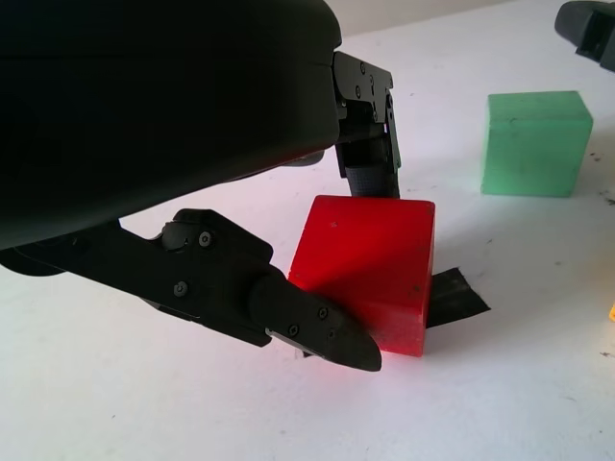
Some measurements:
Tell me: point <378, 416> or point <455, 183>, which is nearer the camera? Answer in a sentence.
=> The nearer one is point <378, 416>.
Judge whether point <569, 101> lies more than 8 centimeters away from the camera.
=> Yes.
Estimate the distance that separates point <431, 392> and point <455, 183>. Measure in centimeters. Tell me briefly.
=> About 12.7 centimeters.
please estimate depth for point <431, 392>
Measure in centimeters. Answer in a sentence.
=> The camera is 14.0 centimeters from point <431, 392>.
What is the depth value of point <150, 351>, in centimeters? Tell me briefly.
=> 17.0 centimeters from the camera.
